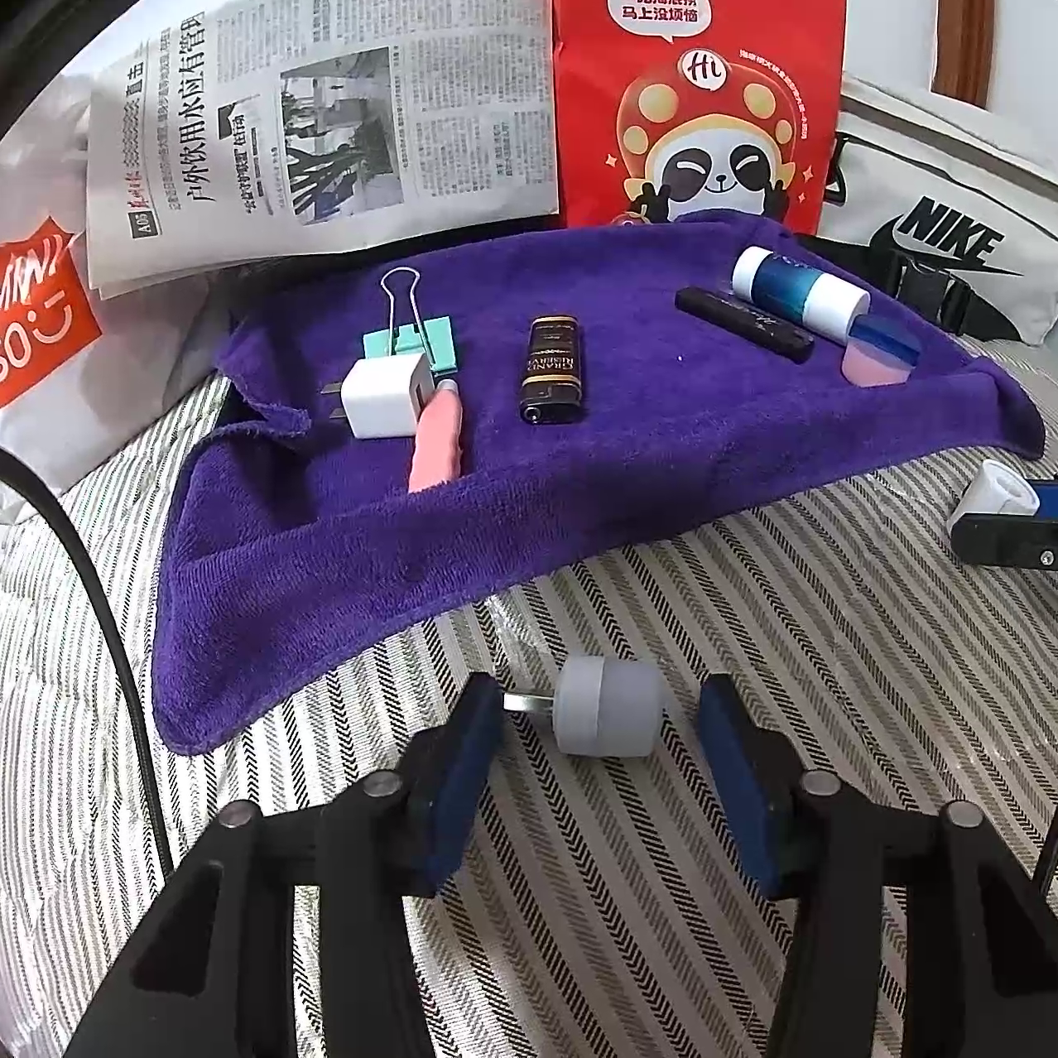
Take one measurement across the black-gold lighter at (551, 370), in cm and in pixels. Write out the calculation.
Actual span ≈ 2.4 cm
Endpoints: (523, 370), (583, 370)
Apparent span = 583 - 523 = 60 px
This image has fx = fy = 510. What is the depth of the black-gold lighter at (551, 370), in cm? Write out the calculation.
Depth = focal length * actual span / apparent span = 510 * 2.4 / 60 = 20.4 cm
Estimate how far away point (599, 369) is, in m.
0.21
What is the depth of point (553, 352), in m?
0.20
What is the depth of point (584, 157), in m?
0.24
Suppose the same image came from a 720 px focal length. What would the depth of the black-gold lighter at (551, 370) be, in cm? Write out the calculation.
Depth = focal length * actual span / apparent span = 720 * 2.4 / 60 = 28.8 cm
